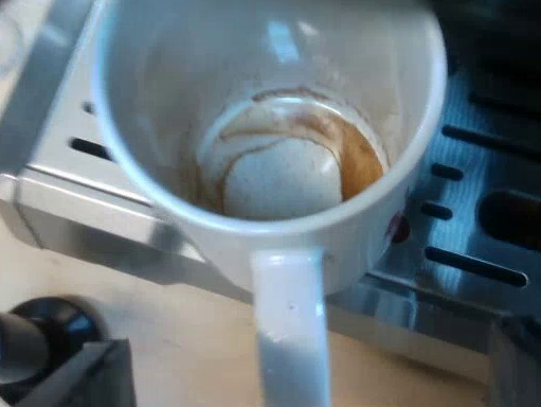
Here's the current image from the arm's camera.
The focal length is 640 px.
**What is the depth separation between the spot at <132, 2> and the spot at <467, 6>, the farther of the two? No need to be exact.**
~8 centimeters

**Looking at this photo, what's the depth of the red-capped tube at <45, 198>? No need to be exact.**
Not in frame

**Now find how far the spot at <172, 218> is from the spot at <209, 348>. No need to be exact.**
~14 centimeters

**Find the tray and give the pixel.**
<501, 237>

